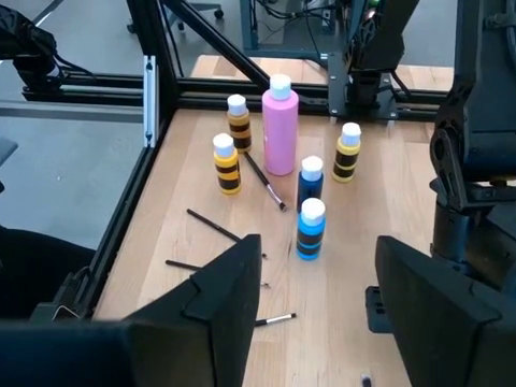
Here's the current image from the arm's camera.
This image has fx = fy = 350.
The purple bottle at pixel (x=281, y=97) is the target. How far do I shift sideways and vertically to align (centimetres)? Left 2.3 cm, up 0.9 cm
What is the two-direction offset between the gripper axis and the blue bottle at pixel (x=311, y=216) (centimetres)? Right 1.4 cm, down 11.4 cm
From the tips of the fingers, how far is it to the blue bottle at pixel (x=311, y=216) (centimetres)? 29.5 cm
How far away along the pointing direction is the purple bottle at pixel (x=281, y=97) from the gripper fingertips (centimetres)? 37.8 cm
